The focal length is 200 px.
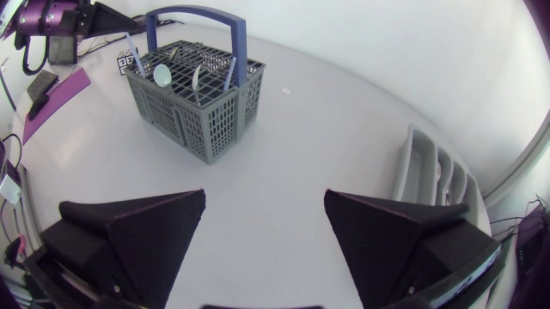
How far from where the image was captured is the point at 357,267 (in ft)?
0.207

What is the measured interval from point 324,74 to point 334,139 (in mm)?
274

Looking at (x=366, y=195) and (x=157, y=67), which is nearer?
(x=157, y=67)

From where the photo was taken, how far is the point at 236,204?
10.52 inches

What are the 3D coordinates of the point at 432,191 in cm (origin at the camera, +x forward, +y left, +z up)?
(25.8, -30.7, -8.8)

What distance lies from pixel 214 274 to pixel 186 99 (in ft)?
0.728

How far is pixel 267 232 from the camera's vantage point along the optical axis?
24.7cm

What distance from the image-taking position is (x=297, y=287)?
19.9 cm

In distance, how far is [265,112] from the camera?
0.401 meters

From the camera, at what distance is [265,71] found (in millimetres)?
514

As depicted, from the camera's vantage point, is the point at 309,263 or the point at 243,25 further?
the point at 309,263

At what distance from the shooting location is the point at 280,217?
0.263 metres

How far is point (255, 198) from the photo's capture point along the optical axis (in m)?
0.278

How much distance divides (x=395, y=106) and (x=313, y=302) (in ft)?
1.875

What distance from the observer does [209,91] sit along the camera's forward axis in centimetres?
23.6

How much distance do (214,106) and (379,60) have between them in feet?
1.874

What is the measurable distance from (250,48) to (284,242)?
597mm

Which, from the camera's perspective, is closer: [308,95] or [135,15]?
[308,95]

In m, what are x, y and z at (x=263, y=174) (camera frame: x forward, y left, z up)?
(0.306, 0.006, -0.047)

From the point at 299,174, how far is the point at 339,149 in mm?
105

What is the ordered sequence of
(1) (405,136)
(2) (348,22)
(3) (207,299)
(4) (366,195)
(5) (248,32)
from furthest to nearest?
(5) (248,32)
(2) (348,22)
(1) (405,136)
(4) (366,195)
(3) (207,299)

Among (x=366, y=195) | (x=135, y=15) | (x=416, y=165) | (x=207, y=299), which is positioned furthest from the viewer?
(x=135, y=15)

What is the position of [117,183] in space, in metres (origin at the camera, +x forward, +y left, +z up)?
(0.252, 0.250, -0.065)
